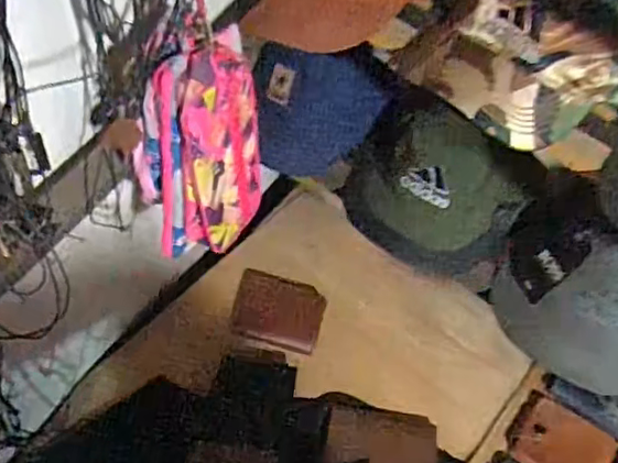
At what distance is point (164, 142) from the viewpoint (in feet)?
1.824

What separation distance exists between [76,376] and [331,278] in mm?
381

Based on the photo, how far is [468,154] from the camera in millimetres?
713

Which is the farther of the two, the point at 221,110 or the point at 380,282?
the point at 380,282

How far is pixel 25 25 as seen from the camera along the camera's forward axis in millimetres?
497

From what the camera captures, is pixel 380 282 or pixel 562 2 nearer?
pixel 562 2

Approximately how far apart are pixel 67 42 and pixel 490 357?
2.294 feet

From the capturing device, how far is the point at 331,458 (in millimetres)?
827

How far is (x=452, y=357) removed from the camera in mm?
964

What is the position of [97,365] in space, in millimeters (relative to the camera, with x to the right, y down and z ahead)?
(-277, 176, 872)

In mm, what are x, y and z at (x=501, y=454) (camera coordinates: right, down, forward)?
(241, 280, 844)

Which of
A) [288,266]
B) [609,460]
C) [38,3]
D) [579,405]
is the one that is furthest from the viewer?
[288,266]

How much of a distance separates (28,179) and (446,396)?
0.630m

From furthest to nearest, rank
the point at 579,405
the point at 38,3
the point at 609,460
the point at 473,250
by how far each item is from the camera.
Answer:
1. the point at 579,405
2. the point at 609,460
3. the point at 473,250
4. the point at 38,3

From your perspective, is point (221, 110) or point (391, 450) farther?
point (391, 450)

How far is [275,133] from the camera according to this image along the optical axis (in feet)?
2.629

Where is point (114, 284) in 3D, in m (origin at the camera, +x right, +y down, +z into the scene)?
(-0.252, 0.068, 0.864)

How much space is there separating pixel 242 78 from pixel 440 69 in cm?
16.3

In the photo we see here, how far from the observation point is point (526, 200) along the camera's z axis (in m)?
0.686

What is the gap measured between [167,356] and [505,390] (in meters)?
0.456

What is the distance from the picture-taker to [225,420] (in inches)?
33.19

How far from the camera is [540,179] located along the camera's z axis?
674 mm
